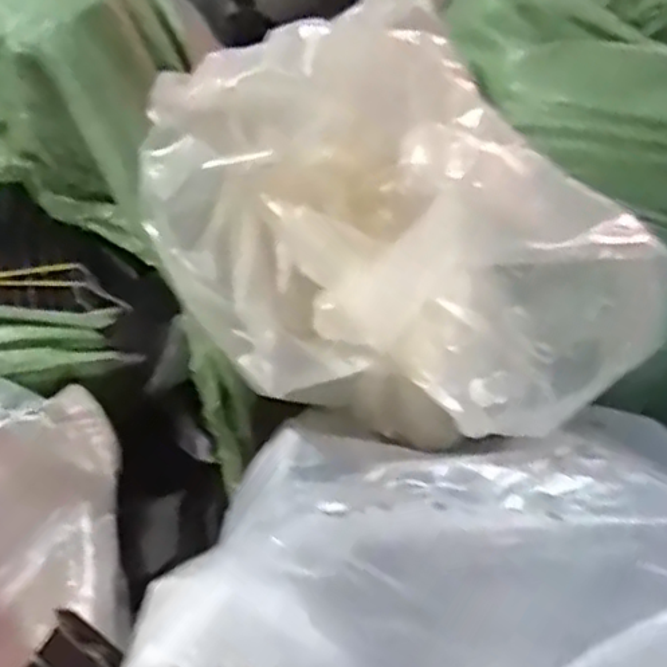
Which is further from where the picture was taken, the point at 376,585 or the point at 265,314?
the point at 265,314

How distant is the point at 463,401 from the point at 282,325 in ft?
0.476

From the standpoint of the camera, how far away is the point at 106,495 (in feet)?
2.046

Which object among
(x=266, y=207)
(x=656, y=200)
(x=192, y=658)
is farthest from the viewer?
(x=656, y=200)

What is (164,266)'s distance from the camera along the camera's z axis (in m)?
0.608

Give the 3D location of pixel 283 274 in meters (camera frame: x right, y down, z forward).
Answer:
(-0.034, -0.041, 0.564)

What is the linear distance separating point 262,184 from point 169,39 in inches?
8.26

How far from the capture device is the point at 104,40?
1.949ft

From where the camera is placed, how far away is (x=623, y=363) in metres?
0.463

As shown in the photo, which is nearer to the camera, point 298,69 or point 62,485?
point 298,69

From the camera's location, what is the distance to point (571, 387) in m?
0.479

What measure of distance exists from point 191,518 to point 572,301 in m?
0.327

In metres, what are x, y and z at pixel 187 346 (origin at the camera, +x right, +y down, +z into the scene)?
(-0.110, 0.010, 0.618)

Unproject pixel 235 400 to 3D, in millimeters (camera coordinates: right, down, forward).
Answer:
(-74, 50, 619)

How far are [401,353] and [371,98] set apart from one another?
17.5 cm

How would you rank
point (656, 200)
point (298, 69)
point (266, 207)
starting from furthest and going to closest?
point (656, 200), point (266, 207), point (298, 69)

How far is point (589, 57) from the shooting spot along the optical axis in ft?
2.162

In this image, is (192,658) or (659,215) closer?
(192,658)

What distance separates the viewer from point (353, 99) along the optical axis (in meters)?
0.555

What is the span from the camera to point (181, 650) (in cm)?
37.8

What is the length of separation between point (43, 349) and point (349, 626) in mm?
358

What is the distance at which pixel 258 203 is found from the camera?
21.94 inches

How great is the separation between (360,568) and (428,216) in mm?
188
